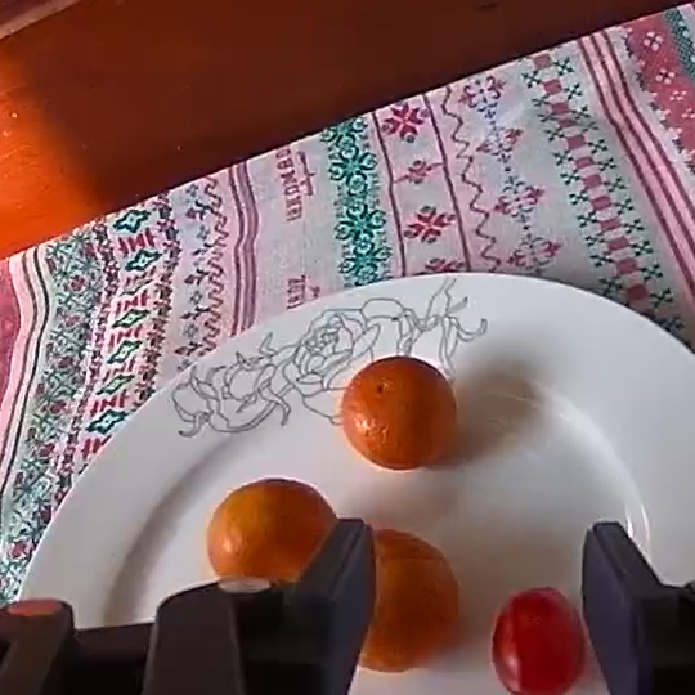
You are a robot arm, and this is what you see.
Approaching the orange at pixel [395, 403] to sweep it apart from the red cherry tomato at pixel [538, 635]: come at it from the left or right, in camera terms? Right
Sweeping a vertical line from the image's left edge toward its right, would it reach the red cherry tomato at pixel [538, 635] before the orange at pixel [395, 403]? No
